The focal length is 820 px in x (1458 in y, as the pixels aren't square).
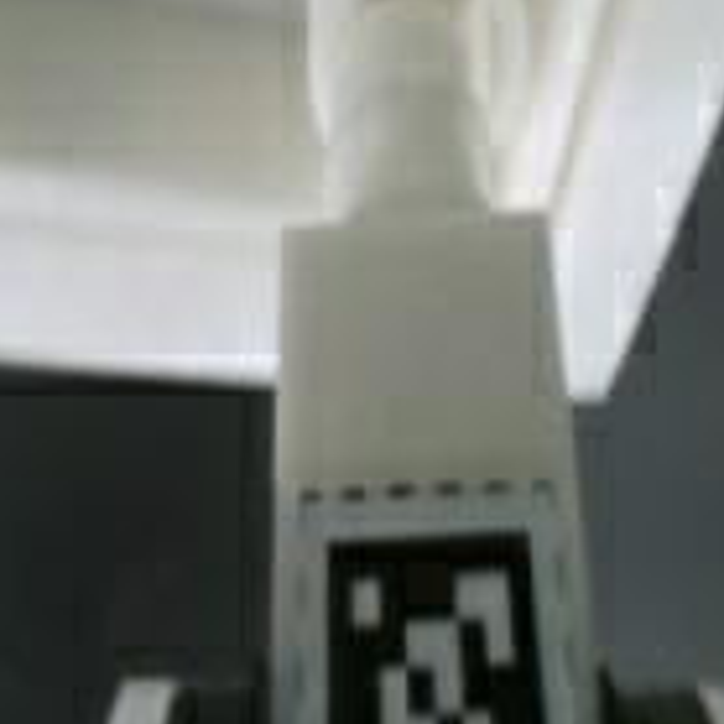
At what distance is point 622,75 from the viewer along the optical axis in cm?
12.3

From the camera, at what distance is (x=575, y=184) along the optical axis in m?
0.134

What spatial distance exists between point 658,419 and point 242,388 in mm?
110

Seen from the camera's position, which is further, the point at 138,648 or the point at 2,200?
the point at 138,648

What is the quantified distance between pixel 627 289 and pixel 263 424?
10.0 cm

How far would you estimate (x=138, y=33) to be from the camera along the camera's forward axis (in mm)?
142

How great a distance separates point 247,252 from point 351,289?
6.0 centimetres

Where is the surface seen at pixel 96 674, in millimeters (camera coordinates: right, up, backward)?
(-86, -57, -272)

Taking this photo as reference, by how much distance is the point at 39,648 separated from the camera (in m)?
0.262

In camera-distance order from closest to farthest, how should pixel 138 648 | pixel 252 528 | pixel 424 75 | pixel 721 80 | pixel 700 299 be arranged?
pixel 424 75 < pixel 721 80 < pixel 700 299 < pixel 252 528 < pixel 138 648

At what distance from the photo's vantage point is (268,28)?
5.72 inches

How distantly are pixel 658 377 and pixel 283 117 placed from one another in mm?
118

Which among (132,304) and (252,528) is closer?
(132,304)

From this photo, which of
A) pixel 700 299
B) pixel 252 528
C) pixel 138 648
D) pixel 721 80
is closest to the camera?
pixel 721 80

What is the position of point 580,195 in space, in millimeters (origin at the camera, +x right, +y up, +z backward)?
(36, 15, -135)

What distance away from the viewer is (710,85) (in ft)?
0.405

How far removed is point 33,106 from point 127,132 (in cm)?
1.5

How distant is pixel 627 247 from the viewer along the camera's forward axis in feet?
0.460

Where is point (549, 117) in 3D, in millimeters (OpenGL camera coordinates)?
(30, 22, -129)

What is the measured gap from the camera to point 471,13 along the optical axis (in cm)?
10.8

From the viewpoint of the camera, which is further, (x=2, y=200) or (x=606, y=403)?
(x=606, y=403)

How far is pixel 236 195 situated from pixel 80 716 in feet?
0.618

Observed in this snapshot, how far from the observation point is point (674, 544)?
0.825ft
